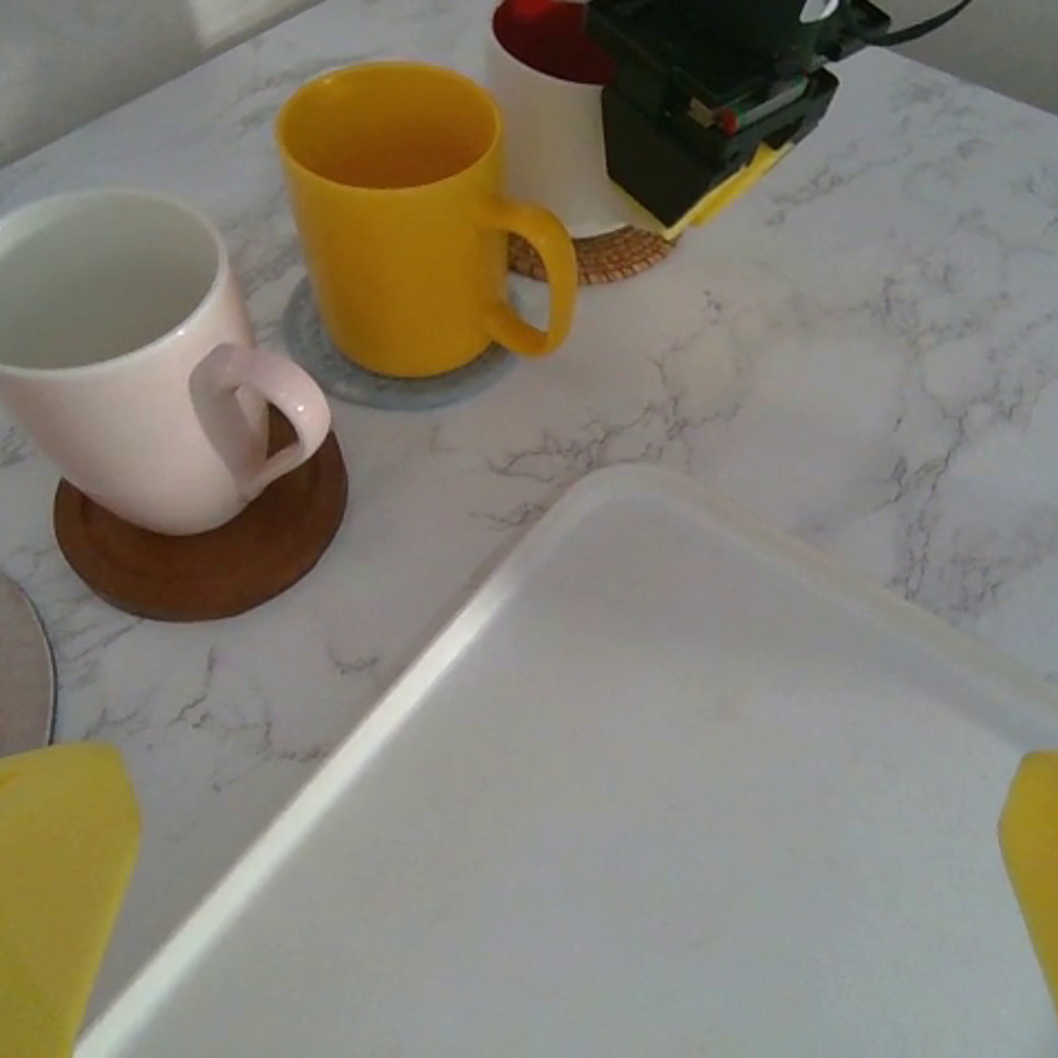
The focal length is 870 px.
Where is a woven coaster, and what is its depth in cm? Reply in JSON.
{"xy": [618, 254], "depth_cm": 41.8}
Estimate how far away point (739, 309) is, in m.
0.409
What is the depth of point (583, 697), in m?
0.297
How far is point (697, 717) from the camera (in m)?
0.294
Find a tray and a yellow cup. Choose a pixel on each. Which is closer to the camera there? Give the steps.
Tray: pixel (673, 805), depth ≈ 27.8 cm
Yellow cup: pixel (389, 144), depth ≈ 33.7 cm
Compare the depths: 27.8 < 33.7
Closer: tray
